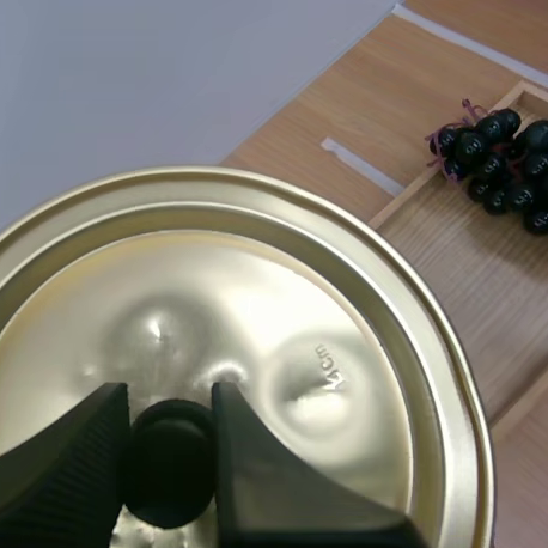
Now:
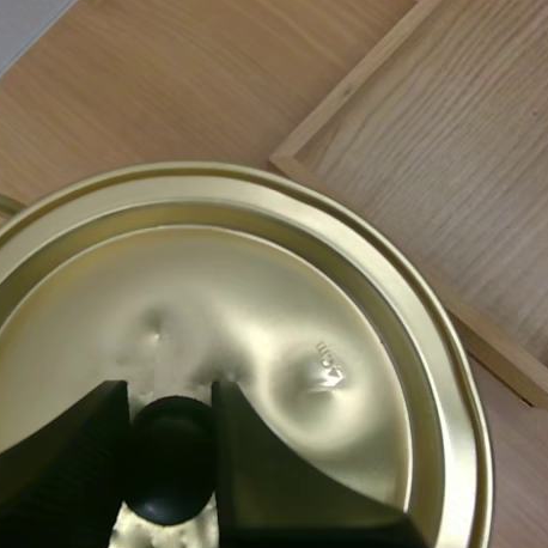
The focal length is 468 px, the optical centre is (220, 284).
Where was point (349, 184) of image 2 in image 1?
hidden
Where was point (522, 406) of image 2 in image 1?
hidden
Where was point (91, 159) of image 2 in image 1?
hidden
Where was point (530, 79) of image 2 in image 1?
[463, 250]
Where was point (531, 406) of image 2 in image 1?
hidden
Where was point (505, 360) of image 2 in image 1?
hidden
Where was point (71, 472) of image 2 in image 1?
on the gripper
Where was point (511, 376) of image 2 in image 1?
hidden
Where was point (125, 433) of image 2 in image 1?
on the gripper
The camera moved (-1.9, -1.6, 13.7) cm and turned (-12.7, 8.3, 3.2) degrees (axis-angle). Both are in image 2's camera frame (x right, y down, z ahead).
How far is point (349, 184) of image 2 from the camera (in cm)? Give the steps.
Same point in image 1: hidden, so can't triangulate
Depth by eye ≈ 21.7 cm
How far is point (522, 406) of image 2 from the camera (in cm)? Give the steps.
Same point in image 1: hidden, so can't triangulate
Depth by eye ≈ 20.4 cm
